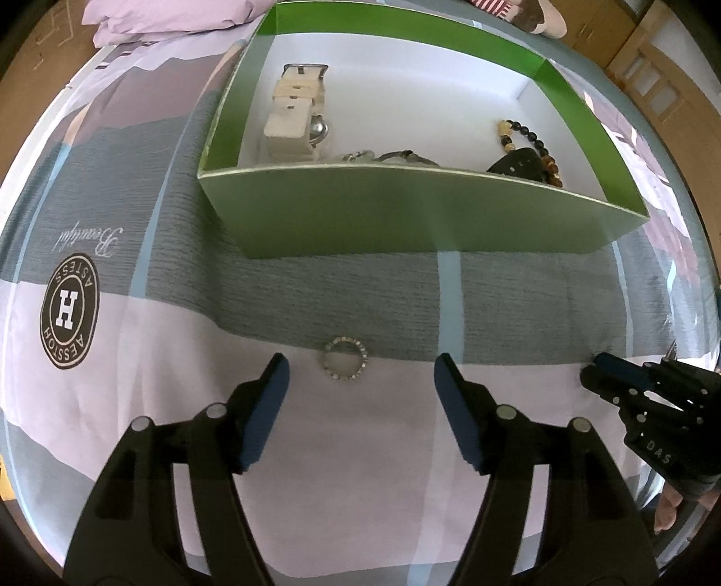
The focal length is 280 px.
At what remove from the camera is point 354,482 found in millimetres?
114

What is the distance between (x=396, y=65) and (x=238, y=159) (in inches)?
7.72

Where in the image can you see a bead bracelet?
(525, 135)

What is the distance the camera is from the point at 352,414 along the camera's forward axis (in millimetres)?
125

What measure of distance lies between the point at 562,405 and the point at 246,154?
0.25 metres

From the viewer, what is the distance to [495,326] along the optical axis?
0.488ft

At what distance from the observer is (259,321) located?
0.13 m

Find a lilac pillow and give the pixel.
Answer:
(171,17)

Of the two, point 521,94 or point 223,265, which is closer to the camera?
point 223,265

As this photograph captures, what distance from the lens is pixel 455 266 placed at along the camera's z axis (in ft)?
0.51

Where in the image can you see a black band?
(516, 161)

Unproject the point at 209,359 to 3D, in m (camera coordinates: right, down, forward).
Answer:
(-0.066, 0.032, 0.106)

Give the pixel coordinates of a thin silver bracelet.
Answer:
[365, 155]

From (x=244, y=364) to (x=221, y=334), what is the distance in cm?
1.8

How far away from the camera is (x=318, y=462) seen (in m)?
0.12

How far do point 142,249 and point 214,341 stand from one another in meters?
0.08

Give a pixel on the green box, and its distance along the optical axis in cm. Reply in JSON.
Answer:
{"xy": [405, 216], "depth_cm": 11.2}

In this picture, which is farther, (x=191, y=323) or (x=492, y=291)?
(x=492, y=291)

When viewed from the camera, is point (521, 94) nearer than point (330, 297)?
No

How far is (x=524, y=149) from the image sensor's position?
12.8 centimetres

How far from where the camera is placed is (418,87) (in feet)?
0.67

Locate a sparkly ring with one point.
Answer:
(344, 359)

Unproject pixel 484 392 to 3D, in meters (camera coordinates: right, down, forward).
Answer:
(0.044, 0.037, 0.086)
